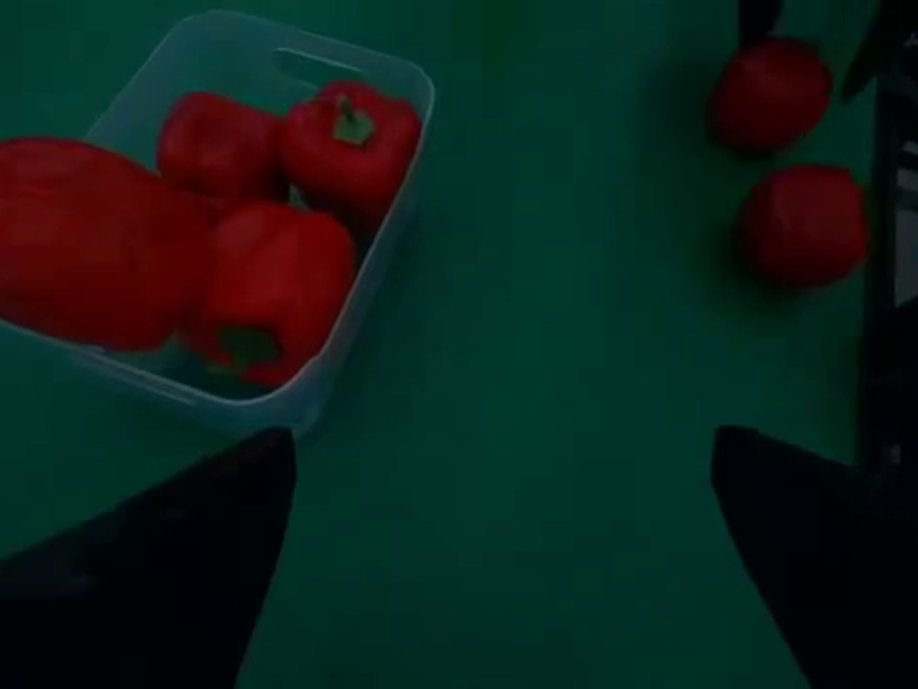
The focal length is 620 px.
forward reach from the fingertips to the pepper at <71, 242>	0.118 m
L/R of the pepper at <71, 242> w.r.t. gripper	Left
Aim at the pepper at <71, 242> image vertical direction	Up
